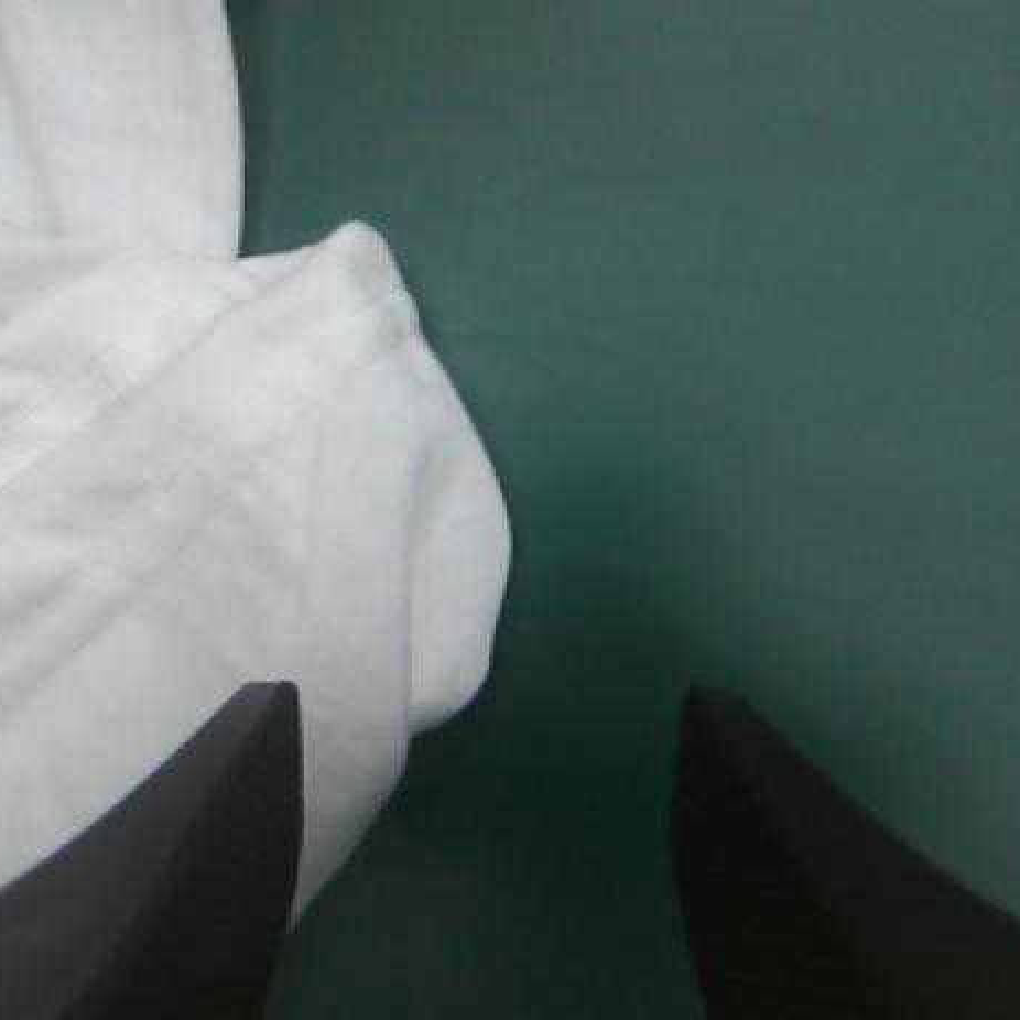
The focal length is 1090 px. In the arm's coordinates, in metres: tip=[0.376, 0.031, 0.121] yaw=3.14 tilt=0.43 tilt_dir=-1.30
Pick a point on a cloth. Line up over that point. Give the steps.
Cloth: at (113, 472)
Spot straight below the gripper: (515, 709)
Offset right in the picture: about -0.054 m
Offset up in the picture: about 0.033 m
Picture right, in the arm's axes = (cos(yaw), sin(yaw)) = (cos(3.14), sin(3.14)) = (-1.000, 0.002)
Picture up, in the arm's axes = (-sin(yaw), cos(yaw)) = (-0.002, -1.000)
Move = offset right * picture right + offset up * picture up = -0.054 * (-1.000, 0.002) + 0.033 * (-0.002, -1.000) = (0.054, -0.033) m
New position = tip + move = (0.376, 0.031) + (0.054, -0.033) = (0.430, -0.002) m
Distance to move = sqrt(0.054^2 + (-0.033)^2) = 0.063 m
Lined up before the move (within 0.02 m)? 0.063 >= 0.02, so no
